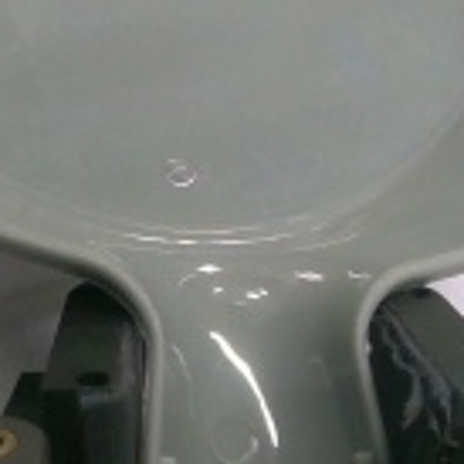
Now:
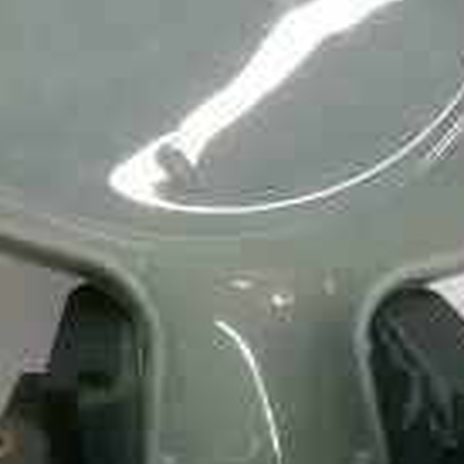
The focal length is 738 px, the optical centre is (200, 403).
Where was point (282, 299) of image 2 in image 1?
moved
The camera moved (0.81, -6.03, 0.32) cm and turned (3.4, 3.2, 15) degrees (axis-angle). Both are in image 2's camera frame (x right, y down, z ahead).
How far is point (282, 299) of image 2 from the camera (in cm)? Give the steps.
Match in image 1: it moved, so can't triangulate
Depth by eye ≈ 10.2 cm
